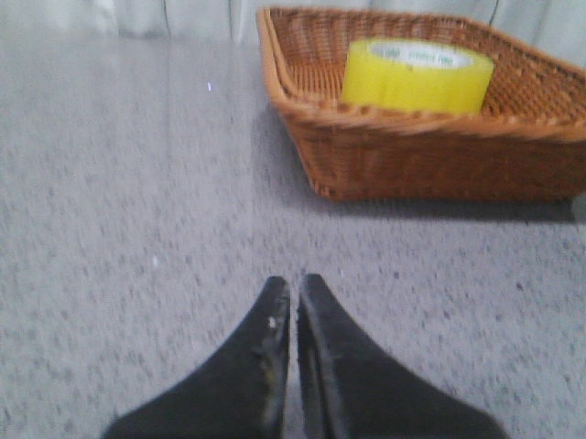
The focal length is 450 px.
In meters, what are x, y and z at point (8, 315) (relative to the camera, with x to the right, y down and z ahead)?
(-0.111, 0.045, 0.178)

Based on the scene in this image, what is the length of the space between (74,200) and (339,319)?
206 mm

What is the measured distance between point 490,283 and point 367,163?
8.4 centimetres

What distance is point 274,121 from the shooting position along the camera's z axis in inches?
14.60

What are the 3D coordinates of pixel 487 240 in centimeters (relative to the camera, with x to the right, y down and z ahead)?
(10.7, 2.1, 25.0)

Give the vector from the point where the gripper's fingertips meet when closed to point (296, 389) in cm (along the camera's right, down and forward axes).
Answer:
(0.1, 3.5, 4.7)

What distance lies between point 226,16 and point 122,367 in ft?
1.696

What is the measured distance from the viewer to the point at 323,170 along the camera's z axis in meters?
0.250

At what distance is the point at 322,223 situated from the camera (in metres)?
0.250

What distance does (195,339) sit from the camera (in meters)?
0.175

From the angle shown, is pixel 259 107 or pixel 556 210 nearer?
pixel 556 210

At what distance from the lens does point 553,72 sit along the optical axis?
35.6 centimetres

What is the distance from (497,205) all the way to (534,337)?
10.9 centimetres

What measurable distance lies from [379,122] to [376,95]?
0.395ft

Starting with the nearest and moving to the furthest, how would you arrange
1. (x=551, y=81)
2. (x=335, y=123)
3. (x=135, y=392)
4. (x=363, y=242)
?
1. (x=135, y=392)
2. (x=335, y=123)
3. (x=363, y=242)
4. (x=551, y=81)

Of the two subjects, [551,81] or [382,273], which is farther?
[551,81]

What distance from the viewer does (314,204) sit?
26.6cm

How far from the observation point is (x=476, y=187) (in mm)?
264

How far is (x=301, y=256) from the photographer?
8.81 inches

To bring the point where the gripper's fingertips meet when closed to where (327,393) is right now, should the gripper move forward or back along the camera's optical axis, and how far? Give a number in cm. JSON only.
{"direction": "back", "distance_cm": 5.3}

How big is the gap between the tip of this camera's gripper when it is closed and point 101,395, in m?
0.080

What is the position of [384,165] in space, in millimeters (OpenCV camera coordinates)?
(48, -19, 241)

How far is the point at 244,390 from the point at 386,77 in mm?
288

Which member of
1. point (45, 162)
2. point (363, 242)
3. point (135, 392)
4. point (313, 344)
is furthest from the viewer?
point (45, 162)

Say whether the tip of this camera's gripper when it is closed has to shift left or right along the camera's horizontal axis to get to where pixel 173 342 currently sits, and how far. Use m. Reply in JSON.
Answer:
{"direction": "left", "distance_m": 0.045}

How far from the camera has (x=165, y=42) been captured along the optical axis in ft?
1.852
